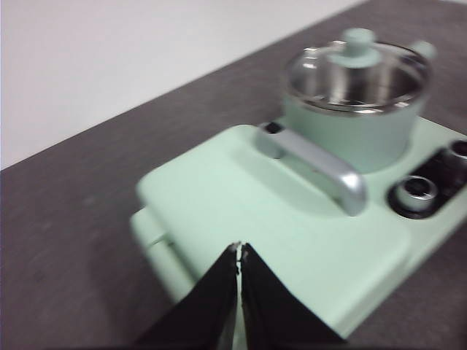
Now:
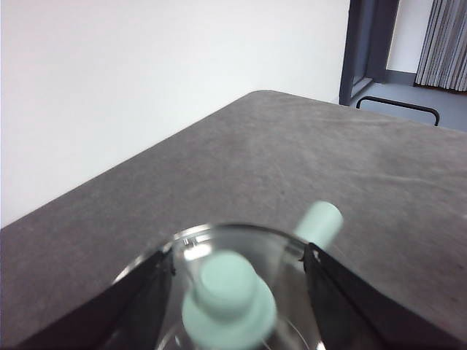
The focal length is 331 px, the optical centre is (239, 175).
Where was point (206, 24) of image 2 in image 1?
out of view
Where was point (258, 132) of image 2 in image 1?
[380, 26]
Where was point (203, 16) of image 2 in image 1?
out of view
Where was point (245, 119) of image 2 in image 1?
[369, 16]
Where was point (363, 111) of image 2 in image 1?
out of view
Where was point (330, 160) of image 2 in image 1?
[445, 46]
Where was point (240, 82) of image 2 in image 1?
out of view
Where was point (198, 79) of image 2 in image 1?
out of view
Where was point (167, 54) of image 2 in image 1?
out of view
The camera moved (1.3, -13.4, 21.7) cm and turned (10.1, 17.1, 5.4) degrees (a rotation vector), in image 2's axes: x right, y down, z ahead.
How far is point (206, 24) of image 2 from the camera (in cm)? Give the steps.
In image 1: out of view, so can't triangulate
Depth by eye ≈ 68.0 cm
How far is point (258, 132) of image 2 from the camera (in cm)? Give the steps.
In image 1: (380, 26)
Lens distortion: small
Without the rotation = (380, 26) rotated by (-10.1, -17.1, -5.4) degrees = (259, 93)
Shift in y = 93 - 132 = -39 px
Pixels from centre = 93 - 175 = -82 px
Depth = (focal length × move down - pixels from centre × move ahead) / shift = (331 × (-13.4) - (-82) × 21.7) / (-39) = (-4435.4 - (-1779.4)) / (-39) = -2656 / (-39) = 68.1 cm
